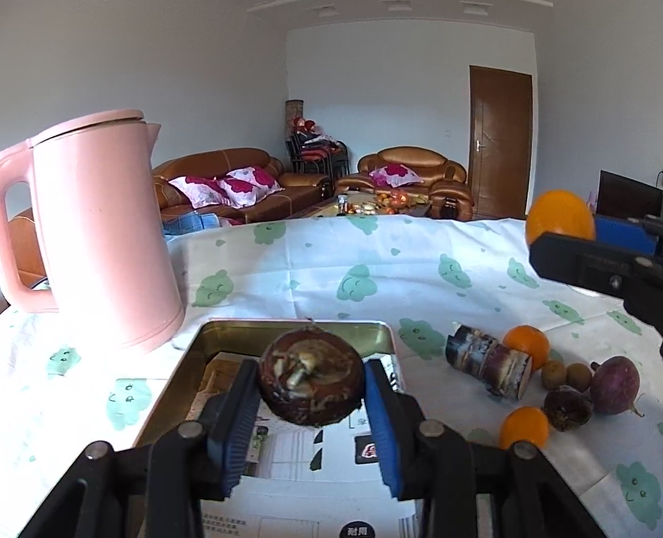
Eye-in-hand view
[request] What depth does the camera see the spot at pixel (420, 246) at, in m?
[reply] 0.4 m.
[request] From this vantage point, how far off is the spot at pixel (258, 60), in m?
[reply] 3.5 m.
[request] How far is the spot at pixel (498, 136) from where the picture was taken, in m?
[reply] 3.6 m.
[request] The spot at pixel (350, 158) or the spot at pixel (463, 109), which one's closer?
[reply] The spot at pixel (463, 109).
[request] How far does the camera sit from the spot at pixel (252, 198), in m?
[reply] 2.6 m.
[request] Any idea how far the spot at pixel (445, 464) is from the spot at pixel (420, 246), in m?
[reply] 0.4 m.
